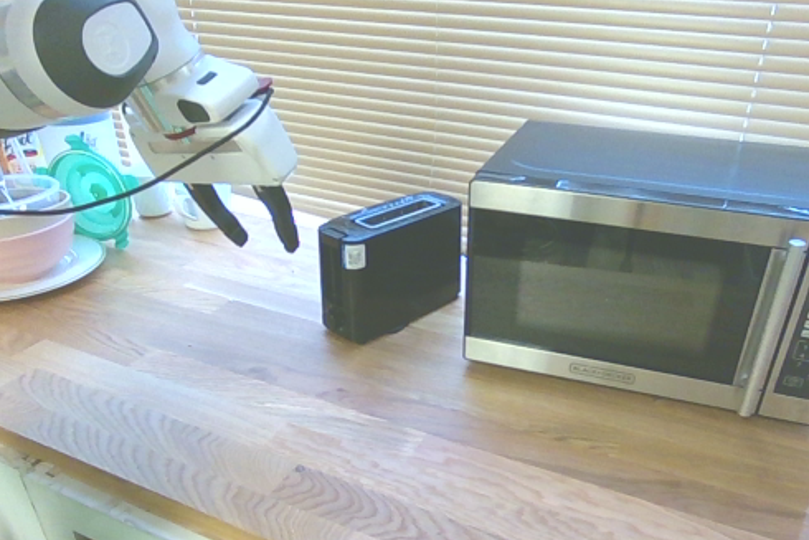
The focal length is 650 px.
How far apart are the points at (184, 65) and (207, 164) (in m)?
0.105
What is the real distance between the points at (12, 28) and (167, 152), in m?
0.213
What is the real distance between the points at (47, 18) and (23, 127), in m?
0.122
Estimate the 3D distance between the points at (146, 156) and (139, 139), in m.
0.022
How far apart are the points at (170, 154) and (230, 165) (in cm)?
8.3
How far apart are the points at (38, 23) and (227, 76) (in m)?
0.158
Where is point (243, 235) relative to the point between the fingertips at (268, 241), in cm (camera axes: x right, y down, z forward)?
-3.4, -1.0, 1.9
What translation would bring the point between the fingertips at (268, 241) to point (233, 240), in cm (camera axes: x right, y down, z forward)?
-4.3, -0.3, 1.0
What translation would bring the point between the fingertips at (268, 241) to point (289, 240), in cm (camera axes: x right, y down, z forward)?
3.4, 0.3, -4.0
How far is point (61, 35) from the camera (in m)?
0.470
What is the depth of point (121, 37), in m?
0.505
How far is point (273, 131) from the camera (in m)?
0.613
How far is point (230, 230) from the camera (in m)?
0.756
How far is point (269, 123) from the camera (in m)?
0.611
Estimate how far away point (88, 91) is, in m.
0.495
